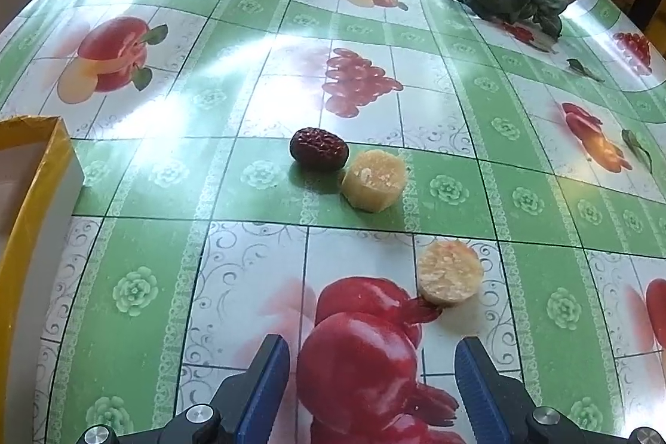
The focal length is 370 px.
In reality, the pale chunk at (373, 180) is 0.027 m wide.
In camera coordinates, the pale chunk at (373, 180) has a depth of 0.163 m.
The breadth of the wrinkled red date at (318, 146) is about 0.030 m.
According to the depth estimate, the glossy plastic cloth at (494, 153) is 0.219 m from the camera.
